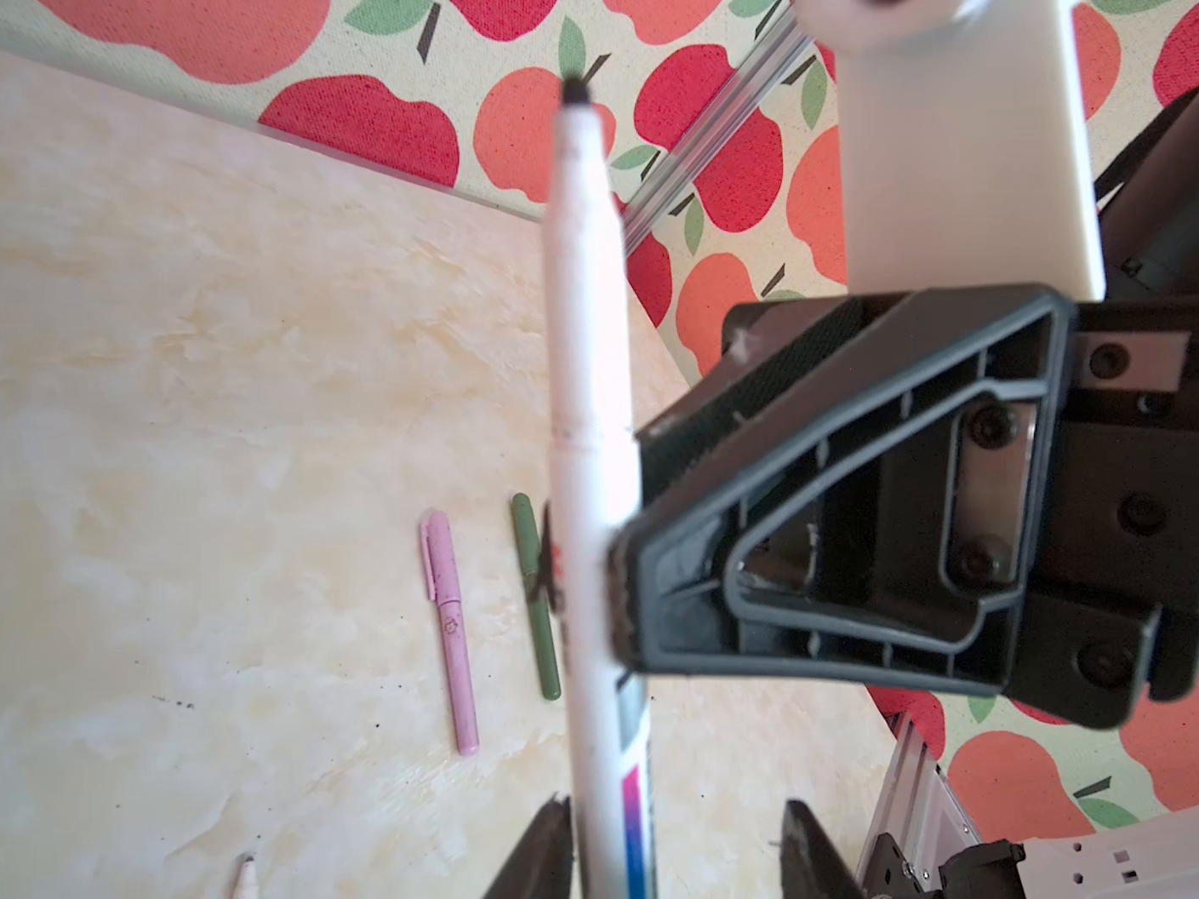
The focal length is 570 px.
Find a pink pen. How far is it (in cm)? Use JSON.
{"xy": [434, 529], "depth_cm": 35.2}
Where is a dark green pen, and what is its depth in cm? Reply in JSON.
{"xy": [519, 501], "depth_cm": 41.6}
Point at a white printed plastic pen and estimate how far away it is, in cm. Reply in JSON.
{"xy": [587, 292], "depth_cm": 5.5}
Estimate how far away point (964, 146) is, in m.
0.10
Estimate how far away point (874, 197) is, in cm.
11.8
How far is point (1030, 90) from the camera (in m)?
0.10
